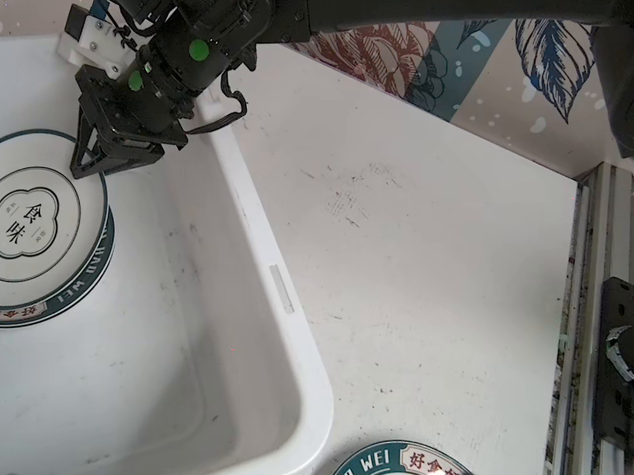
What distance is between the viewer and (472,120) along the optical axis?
76.8 cm

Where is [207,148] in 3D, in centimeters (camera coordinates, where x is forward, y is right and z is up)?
(37.8, -10.0, 7.6)

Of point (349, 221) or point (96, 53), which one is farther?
point (349, 221)

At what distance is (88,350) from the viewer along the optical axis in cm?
37.7

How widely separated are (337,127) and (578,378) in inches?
15.81

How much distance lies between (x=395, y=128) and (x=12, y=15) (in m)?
0.530

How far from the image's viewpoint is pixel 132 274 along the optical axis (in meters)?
0.431

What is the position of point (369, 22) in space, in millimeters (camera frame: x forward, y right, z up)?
(287, 30, 128)

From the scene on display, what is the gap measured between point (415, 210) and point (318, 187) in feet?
0.419

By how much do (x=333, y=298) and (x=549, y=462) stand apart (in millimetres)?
251

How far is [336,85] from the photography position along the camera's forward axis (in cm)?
69.1

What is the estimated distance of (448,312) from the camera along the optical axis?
0.518m

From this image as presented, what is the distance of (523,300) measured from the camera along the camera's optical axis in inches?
21.89

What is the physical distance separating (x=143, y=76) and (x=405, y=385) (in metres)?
0.368

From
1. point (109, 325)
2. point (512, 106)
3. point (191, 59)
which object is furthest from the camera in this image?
point (512, 106)

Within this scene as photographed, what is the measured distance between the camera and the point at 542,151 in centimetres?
75.9

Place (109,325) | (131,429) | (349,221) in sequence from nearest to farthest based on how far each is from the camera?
(131,429) → (109,325) → (349,221)

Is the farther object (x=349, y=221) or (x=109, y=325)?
(x=349, y=221)

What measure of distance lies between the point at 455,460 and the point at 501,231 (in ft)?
0.952

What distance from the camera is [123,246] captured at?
1.460ft

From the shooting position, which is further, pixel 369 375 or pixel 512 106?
pixel 512 106

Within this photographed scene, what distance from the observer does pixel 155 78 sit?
32.9cm

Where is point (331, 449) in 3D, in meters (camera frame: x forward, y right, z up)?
(0.400, 0.010, -0.183)
